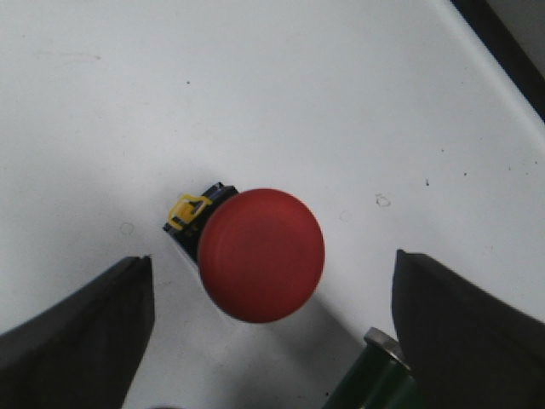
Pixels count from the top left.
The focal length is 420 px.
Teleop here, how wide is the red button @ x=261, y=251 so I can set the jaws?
approx. 3.8 centimetres
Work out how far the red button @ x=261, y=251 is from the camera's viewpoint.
approx. 12.1 centimetres
